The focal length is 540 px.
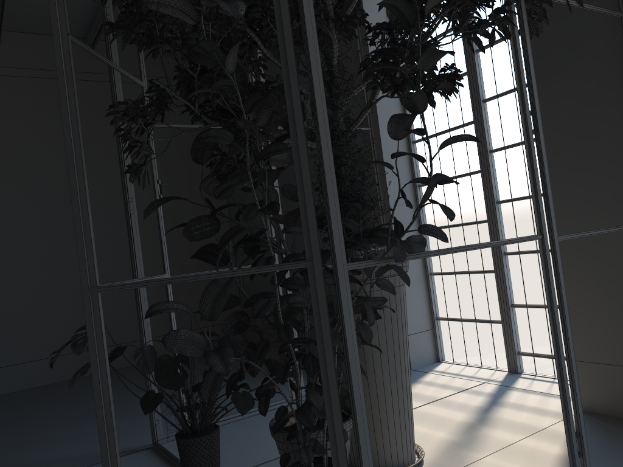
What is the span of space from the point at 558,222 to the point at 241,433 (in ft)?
8.28

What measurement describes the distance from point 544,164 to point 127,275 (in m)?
5.88

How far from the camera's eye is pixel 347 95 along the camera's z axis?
117 inches

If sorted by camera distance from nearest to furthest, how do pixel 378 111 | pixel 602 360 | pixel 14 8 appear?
pixel 602 360
pixel 378 111
pixel 14 8

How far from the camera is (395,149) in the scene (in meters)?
5.07

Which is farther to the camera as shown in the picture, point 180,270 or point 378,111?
point 180,270

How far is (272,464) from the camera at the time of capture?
3126 mm

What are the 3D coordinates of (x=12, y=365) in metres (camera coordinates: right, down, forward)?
(-3.48, 1.54, 6.29)

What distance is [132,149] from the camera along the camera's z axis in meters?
2.48

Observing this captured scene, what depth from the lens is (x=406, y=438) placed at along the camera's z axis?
111 inches

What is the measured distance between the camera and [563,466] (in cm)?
263

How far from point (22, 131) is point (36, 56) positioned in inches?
39.0

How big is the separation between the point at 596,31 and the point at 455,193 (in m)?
1.92

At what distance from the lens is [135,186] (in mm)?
7239

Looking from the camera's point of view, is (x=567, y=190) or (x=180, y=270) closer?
(x=567, y=190)

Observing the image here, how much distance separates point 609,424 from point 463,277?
6.13 feet

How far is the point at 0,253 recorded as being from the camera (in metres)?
6.33

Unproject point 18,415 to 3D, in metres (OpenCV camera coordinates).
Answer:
(-2.78, 1.73, 5.13)

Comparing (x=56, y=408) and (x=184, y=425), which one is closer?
(x=184, y=425)

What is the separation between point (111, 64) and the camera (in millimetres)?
2699

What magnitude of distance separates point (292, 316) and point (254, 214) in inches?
22.7

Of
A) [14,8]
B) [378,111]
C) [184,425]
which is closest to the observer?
[184,425]

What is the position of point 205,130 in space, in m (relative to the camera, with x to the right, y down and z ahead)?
(-0.36, -0.35, 1.85)
